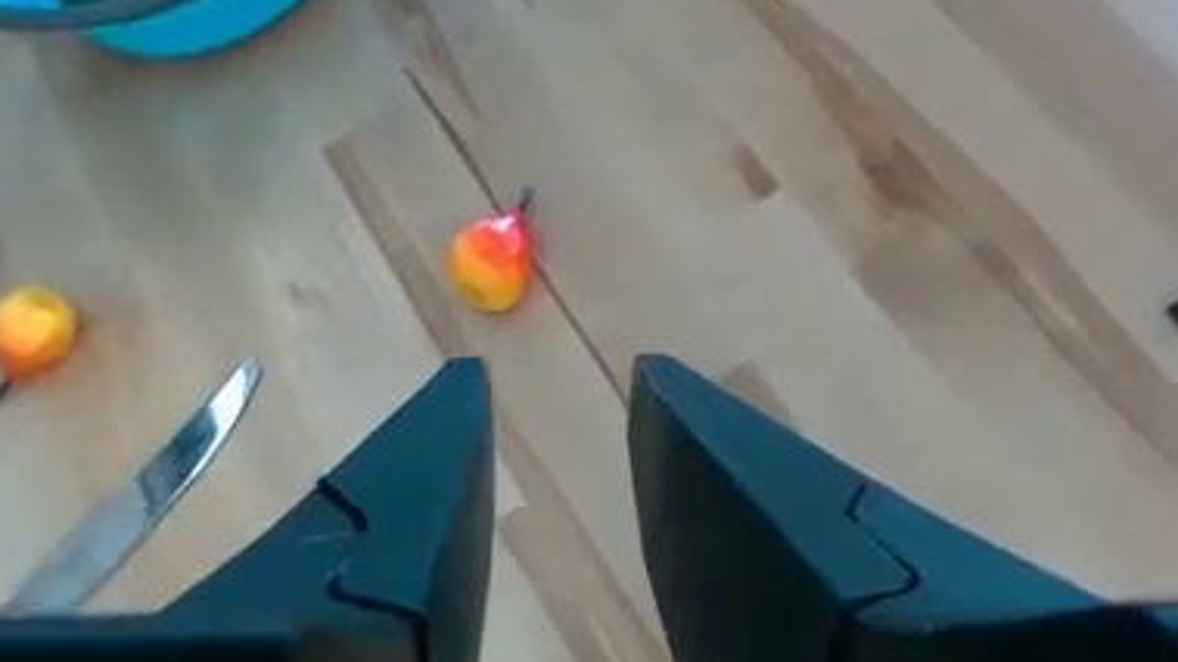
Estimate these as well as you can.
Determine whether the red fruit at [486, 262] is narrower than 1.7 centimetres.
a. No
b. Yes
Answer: a. No
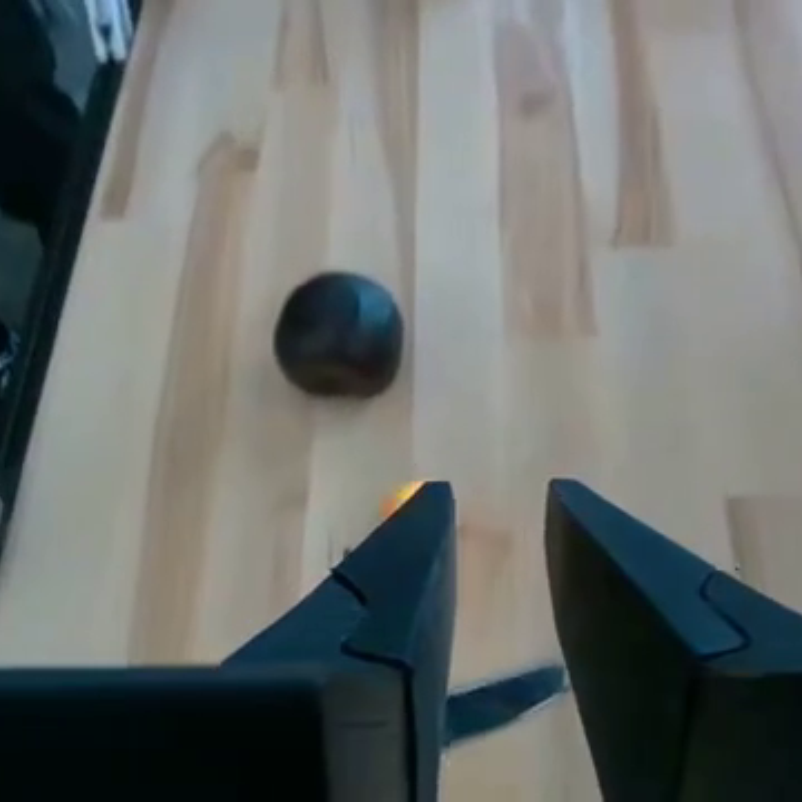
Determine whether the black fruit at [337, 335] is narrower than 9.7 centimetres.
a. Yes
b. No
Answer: a. Yes
